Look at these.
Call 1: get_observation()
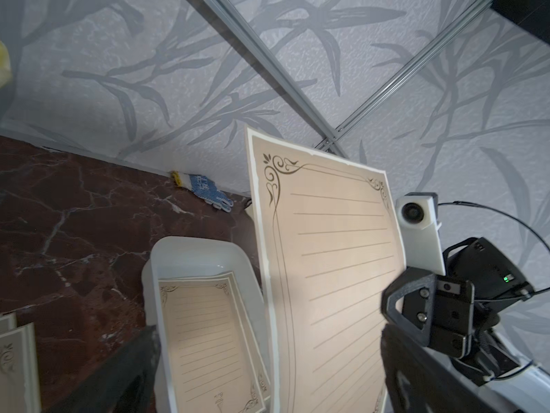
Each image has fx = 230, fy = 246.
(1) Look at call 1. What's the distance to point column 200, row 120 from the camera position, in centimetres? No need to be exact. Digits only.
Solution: 59
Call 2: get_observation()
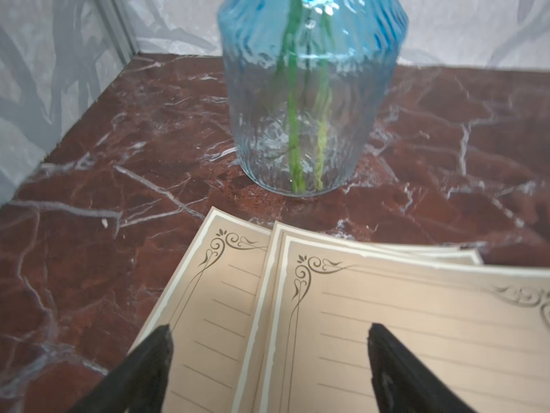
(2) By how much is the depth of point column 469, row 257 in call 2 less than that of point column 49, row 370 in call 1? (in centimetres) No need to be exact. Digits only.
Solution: 10
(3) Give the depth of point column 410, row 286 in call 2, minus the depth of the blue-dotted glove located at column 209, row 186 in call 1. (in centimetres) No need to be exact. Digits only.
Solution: -56
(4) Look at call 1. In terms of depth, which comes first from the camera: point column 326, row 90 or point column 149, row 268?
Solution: point column 149, row 268
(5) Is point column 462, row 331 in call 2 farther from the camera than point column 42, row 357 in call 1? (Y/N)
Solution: N
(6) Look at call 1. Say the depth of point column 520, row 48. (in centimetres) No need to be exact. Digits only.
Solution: 68
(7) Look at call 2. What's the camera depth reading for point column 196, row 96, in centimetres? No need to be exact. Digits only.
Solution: 29
